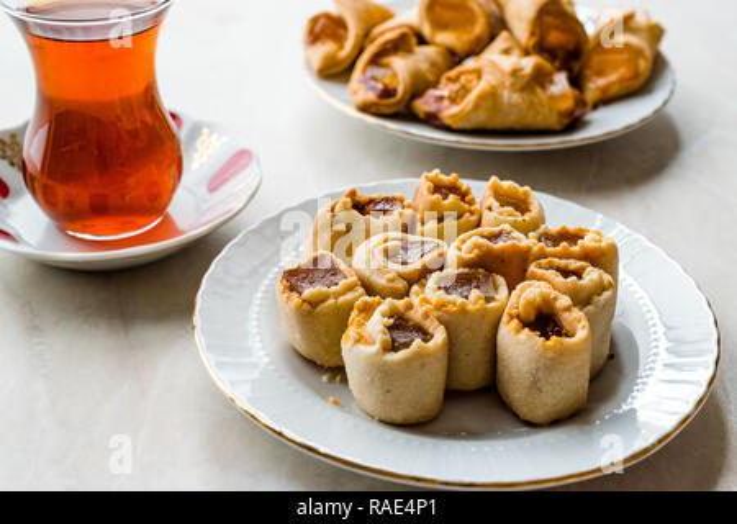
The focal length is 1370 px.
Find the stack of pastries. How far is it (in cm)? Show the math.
Location: (454, 298)
Endpoints: (277, 285), (611, 315)
Apparent span = √((611 − 277)² + (315 − 285)²) = 335 px
Physical span ≈ 11.8 cm
Distance = focal length × physical span ÷ apparent span = 1370 × 11.8 ÷ 335 = 48.3 cm
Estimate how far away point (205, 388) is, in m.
0.499
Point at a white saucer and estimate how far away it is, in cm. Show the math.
Location: (469, 420)
Endpoints: (203, 356), (709, 385)
Apparent span = √((709 − 203)² + (385 − 356)²) = 507 px
Physical span ≈ 17.4 cm
Distance = focal length × physical span ÷ apparent span = 1370 × 17.4 ÷ 507 = 47.0 cm
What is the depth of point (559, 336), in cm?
45.9
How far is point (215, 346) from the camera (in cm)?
48.5
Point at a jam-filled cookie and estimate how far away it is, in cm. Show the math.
Location: (542, 354)
Endpoints: (539, 282), (547, 423)
Apparent span = √((547 − 539)² + (423 − 282)²) = 141 px
Physical span ≈ 4.7 cm
Distance = focal length × physical span ÷ apparent span = 1370 × 4.7 ÷ 141 = 45.7 cm
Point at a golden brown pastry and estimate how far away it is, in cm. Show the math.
Location: (501, 95)
Endpoints: (415, 99), (582, 95)
Apparent span = √((582 − 415)² + (99 − 95)²) = 167 px
Physical span ≈ 7.9 cm
Distance = focal length × physical span ÷ apparent span = 1370 × 7.9 ÷ 167 = 64.8 cm
